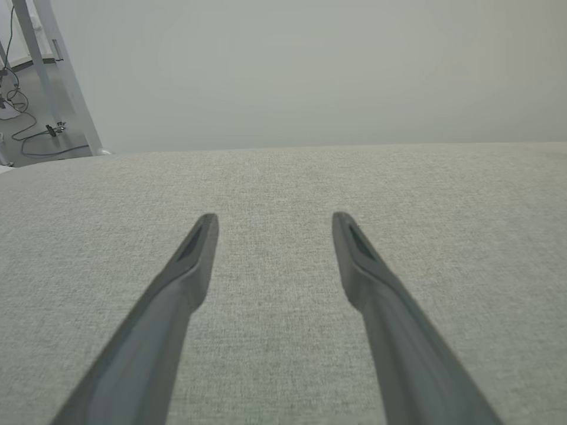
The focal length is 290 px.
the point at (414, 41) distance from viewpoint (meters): 0.477
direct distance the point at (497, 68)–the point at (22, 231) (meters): 0.712
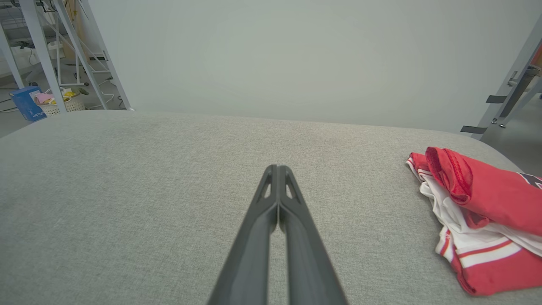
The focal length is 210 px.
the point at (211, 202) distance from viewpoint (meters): 0.260
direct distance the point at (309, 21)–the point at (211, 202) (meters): 0.496
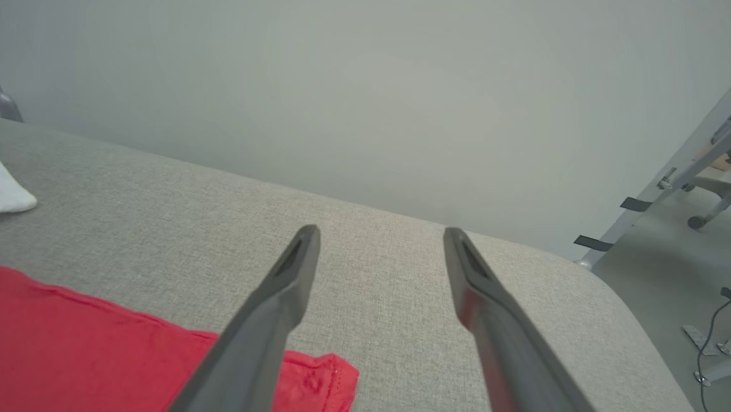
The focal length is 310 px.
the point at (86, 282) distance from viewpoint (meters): 0.207
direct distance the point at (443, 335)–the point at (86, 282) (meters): 0.253
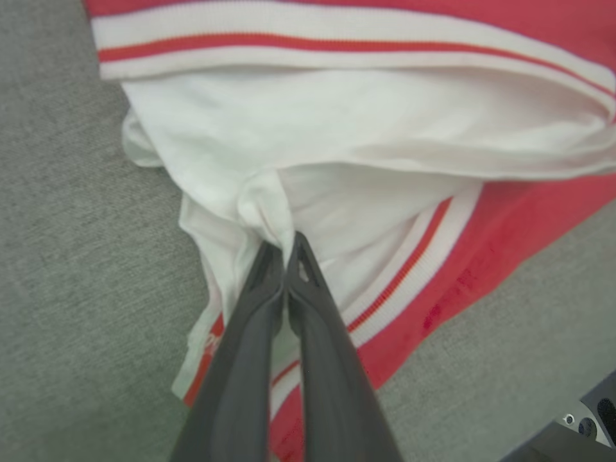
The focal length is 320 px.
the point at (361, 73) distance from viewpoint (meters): 0.102
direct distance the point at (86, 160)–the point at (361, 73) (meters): 0.095
